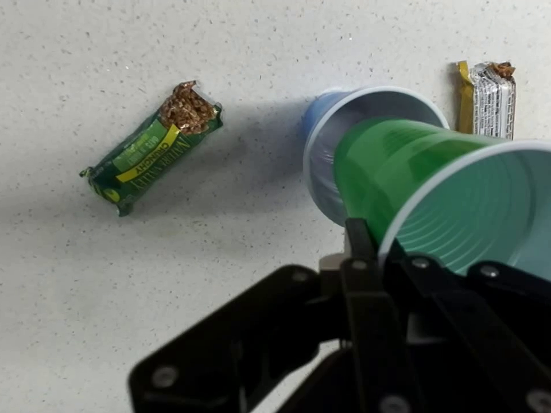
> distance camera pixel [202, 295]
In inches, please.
16.6 inches.
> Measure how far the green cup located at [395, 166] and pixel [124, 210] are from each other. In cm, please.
27.7 centimetres.
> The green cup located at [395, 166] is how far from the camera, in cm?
15.7 centimetres.
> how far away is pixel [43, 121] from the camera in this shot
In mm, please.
347 millimetres.
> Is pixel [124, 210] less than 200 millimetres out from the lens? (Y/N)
N.
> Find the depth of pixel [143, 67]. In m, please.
0.338 metres.
